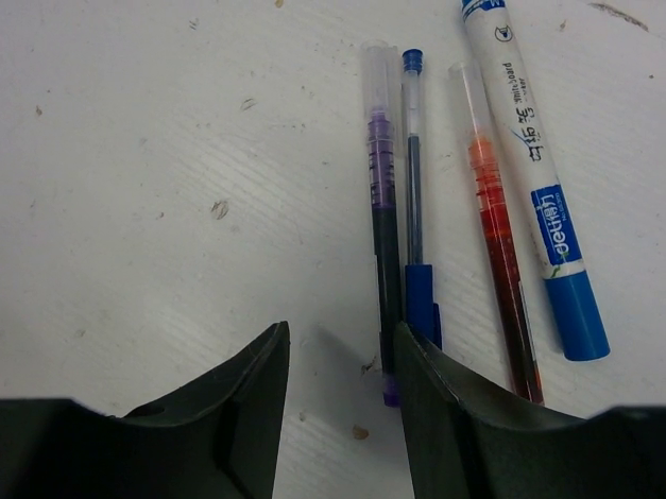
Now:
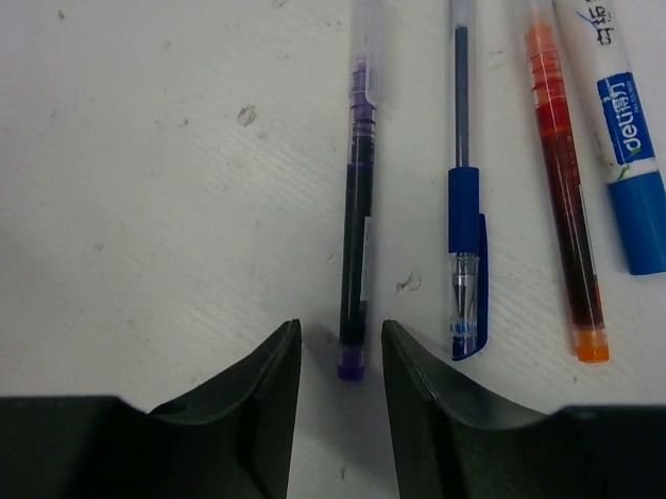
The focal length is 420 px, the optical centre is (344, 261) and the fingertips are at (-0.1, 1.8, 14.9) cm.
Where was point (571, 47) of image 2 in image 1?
[509, 159]
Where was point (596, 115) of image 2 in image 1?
[531, 219]
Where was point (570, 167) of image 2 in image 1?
[511, 266]
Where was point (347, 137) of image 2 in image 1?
[313, 232]
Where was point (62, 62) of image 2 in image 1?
[40, 155]
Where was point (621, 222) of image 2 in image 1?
[557, 313]
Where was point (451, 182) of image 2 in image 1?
[408, 277]
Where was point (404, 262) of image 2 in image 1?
[368, 346]
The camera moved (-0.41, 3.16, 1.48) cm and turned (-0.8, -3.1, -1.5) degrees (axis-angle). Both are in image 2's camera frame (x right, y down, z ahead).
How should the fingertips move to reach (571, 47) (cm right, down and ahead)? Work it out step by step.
Same point in image 1: (509, 159)
Lens distortion: small
With the camera's turn undone = (509, 159) rotated by (0.8, 3.1, 1.5) degrees = (539, 155)
Shift in y = 155 - 47 = 108 px
Pixels from centre = 155 - 261 = -106 px
Depth = (focal length · move down - pixels from centre · move ahead) / shift = (420 · 3.16 - (-106) · 1.48) / 108 = (1327.2 - (-156.88)) / 108 = 1484.08 / 108 = 13.7 cm
Right of the camera ≈ 7.5 cm
Down from the camera ≈ -7.1 cm
From the fingertips = (right, down, depth) - fingertips = (7.5, -7.1, 13.7) - (-0.1, 1.8, 14.9) = (7.6, -8.9, -1.2) cm
Would the fingertips close on that exact spot? no
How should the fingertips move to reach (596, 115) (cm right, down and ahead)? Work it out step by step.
Same point in image 1: (531, 219)
Lens distortion: small
With the camera's turn undone = (531, 219) rotated by (0.8, 3.1, 1.5) degrees = (560, 217)
Shift in y = 217 - 115 = 102 px
Pixels from centre = 217 - 261 = -44 px
Depth = (focal length · move down - pixels from centre · move ahead) / shift = (420 · 3.16 - (-44) · 1.48) / 102 = (1327.2 - (-65.12)) / 102 = 1392.32 / 102 = 13.7 cm
Right of the camera ≈ 8.4 cm
Down from the camera ≈ -4.9 cm
From the fingertips = (right, down, depth) - fingertips = (8.4, -4.9, 13.7) - (-0.1, 1.8, 14.9) = (8.5, -6.7, -1.2) cm
Would the fingertips close on that exact spot? no
